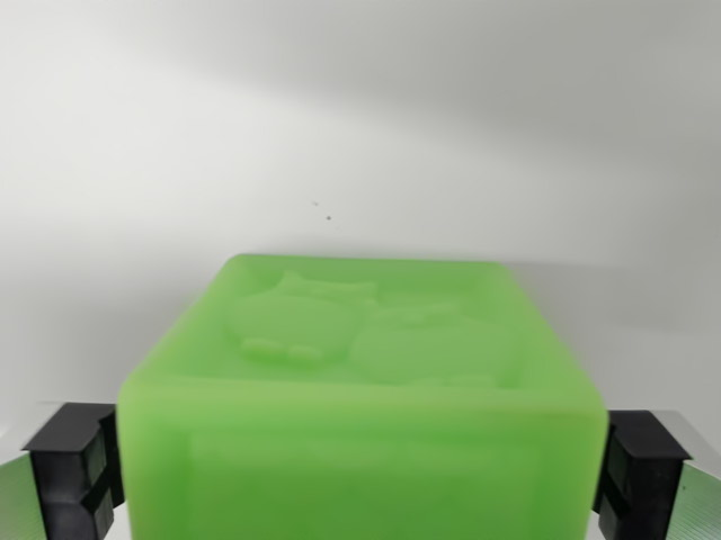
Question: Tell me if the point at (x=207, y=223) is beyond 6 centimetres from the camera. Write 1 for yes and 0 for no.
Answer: 1

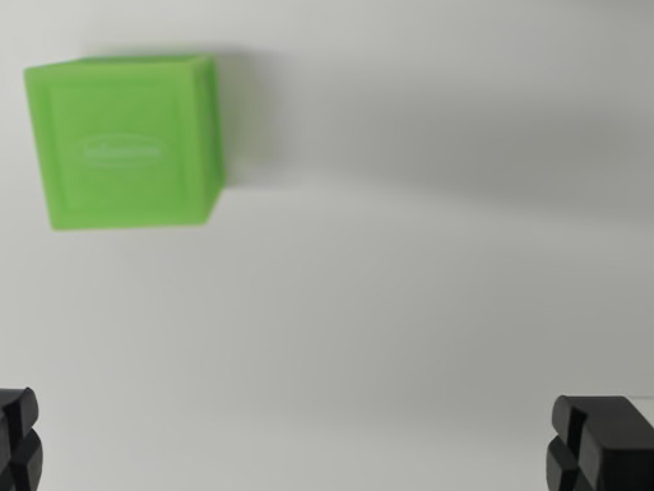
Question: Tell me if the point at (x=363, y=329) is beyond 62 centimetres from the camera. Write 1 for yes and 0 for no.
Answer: 0

